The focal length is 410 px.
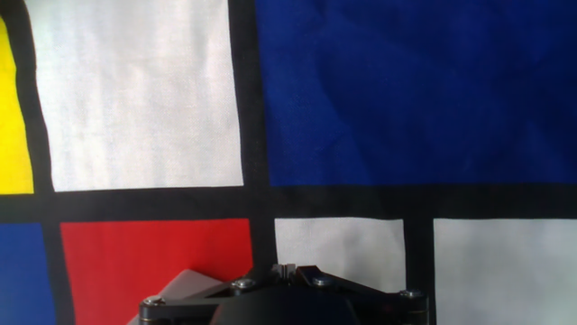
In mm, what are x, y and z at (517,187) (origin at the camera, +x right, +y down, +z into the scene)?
(154, 19, 278)

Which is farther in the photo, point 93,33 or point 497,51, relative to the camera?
point 93,33

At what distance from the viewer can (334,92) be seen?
0.291 metres

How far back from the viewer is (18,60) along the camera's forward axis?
332 mm

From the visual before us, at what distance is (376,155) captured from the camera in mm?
292

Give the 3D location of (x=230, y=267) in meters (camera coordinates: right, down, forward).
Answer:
(-0.049, 0.087, 0.325)

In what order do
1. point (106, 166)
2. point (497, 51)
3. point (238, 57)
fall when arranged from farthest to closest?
point (106, 166) > point (238, 57) > point (497, 51)

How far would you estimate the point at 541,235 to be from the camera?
280 mm

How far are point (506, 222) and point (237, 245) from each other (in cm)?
19.6

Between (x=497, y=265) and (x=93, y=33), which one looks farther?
(x=93, y=33)

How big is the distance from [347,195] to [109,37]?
21.8 cm

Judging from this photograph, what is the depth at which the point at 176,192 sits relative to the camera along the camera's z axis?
32.4 centimetres

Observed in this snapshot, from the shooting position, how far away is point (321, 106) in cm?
29.4

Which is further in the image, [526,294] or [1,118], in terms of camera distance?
[1,118]

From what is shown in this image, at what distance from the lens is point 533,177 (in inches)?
10.86

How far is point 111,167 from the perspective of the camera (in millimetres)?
331

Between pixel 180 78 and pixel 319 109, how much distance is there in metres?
0.108

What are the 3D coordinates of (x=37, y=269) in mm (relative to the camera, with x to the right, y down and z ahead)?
(-224, 98, 360)

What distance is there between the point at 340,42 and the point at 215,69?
0.306ft

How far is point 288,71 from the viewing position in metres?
0.294

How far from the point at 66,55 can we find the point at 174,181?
0.131 m

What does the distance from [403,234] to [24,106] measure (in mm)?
320

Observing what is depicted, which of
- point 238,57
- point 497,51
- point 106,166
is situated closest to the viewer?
point 497,51
